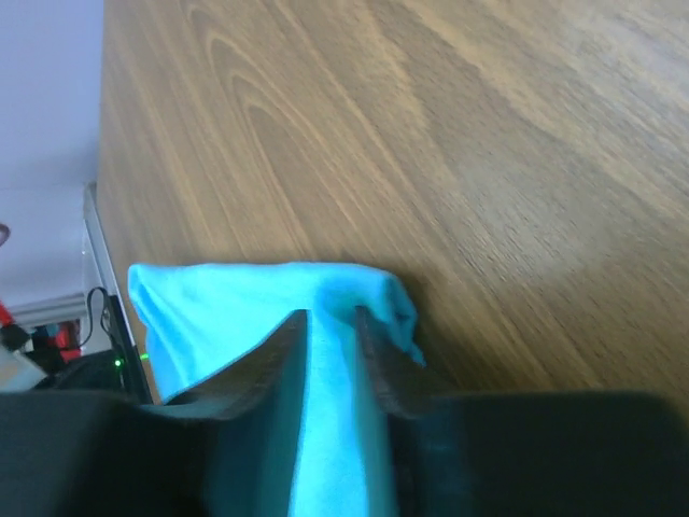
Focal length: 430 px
(1) is the camera less than 6in away from the spot at (272, 172)
a. No
b. Yes
Solution: a
(2) In terms of depth, which comes first from the camera: the spot at (598, 376) or the spot at (392, 394)?
a. the spot at (598, 376)
b. the spot at (392, 394)
Solution: b
(3) checking depth order, the spot at (149, 155) or the spot at (559, 266) nearer the camera?
a. the spot at (149, 155)
b. the spot at (559, 266)
Solution: b
(4) Which of these two is further from the camera: the spot at (588, 54), the spot at (332, 335)?
a. the spot at (588, 54)
b. the spot at (332, 335)
Solution: b
(5) If you stretched a string from the spot at (149, 155) straight to the spot at (588, 54), how long would it be?
a. 12.5in
b. 7.9in
c. 19.7in
Solution: a
